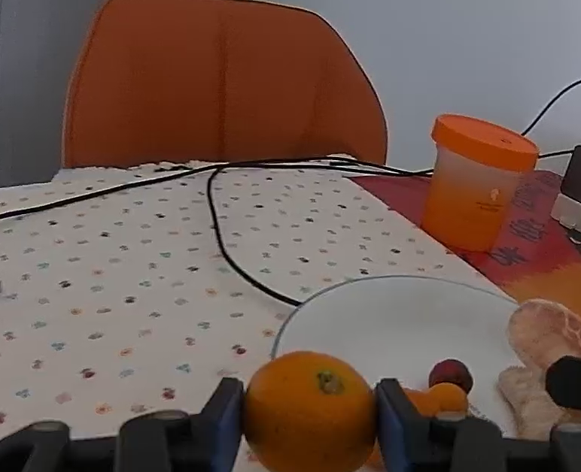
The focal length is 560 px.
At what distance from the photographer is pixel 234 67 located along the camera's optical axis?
780 millimetres

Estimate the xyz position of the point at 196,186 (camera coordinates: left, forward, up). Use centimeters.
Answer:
(8.8, 51.9, 4.6)

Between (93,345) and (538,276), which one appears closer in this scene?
(93,345)

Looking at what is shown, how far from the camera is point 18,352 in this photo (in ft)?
0.916

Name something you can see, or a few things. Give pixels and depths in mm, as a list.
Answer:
- orange-lidded jar (478, 186): 482 mm
- white plate (395, 307): 336 mm
- orange chair (222, 81): 777 mm
- pomelo segment (553, 337): 201 mm
- small red fruit (445, 374): 290 mm
- dotted tablecloth (19, 284): 334 mm

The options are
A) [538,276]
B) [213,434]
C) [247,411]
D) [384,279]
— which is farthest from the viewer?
[538,276]

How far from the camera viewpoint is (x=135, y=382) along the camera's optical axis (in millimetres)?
278

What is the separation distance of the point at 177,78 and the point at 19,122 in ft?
3.492

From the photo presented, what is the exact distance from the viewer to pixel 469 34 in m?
1.004

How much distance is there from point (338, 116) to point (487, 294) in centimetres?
52.3

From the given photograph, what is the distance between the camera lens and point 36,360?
0.276 metres

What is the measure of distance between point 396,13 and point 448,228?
80.7cm

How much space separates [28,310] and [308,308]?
17.0cm

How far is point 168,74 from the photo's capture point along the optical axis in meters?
0.702

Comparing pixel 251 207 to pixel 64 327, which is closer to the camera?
pixel 64 327

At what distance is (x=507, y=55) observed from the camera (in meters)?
0.942

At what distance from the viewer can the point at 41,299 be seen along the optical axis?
12.78 inches

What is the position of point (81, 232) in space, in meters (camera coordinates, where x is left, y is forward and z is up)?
(0.159, 0.406, 0.004)
